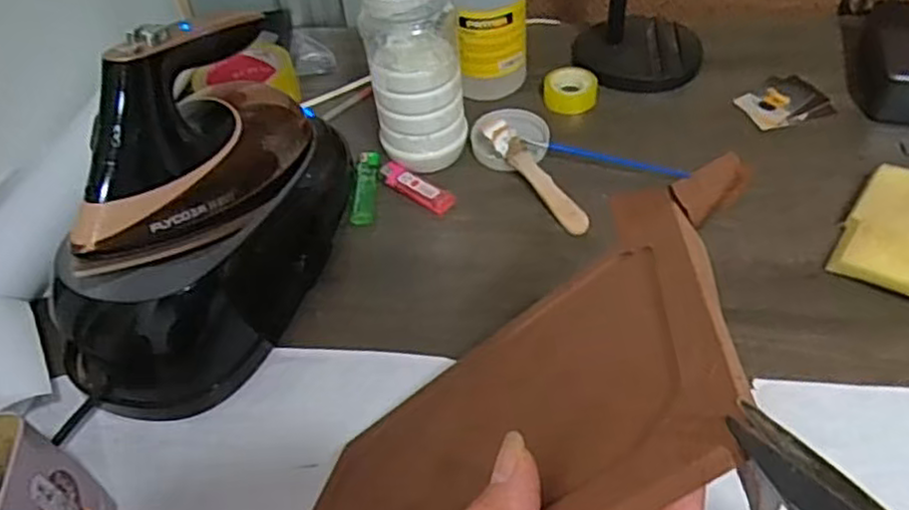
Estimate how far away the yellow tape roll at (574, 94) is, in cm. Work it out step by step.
Endpoints: (542, 91), (598, 91)
True size ≈ 5.5 cm
Size in pixels = 598 − 542 = 56 px
Focal length ≈ 720 px
Distance from the camera = focal length × true size ÷ size in pixels = 720 × 5.5 ÷ 56 = 70.7 cm
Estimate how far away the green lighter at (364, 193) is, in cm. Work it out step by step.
Endpoints: (369, 151), (361, 226)
True size ≈ 6.7 cm
Size in pixels = √((369 − 361)² + (226 − 151)²) = 75 px
Distance from the camera = focal length × true size ÷ size in pixels = 720 × 6.7 ÷ 75 = 64.3 cm
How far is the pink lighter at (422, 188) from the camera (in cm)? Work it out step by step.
Endpoints: (381, 166), (451, 208)
True size ≈ 7.1 cm
Size in pixels = √((451 − 381)² + (208 − 166)²) = 82 px
Distance from the camera = focal length × true size ÷ size in pixels = 720 × 7.1 ÷ 82 = 62.3 cm
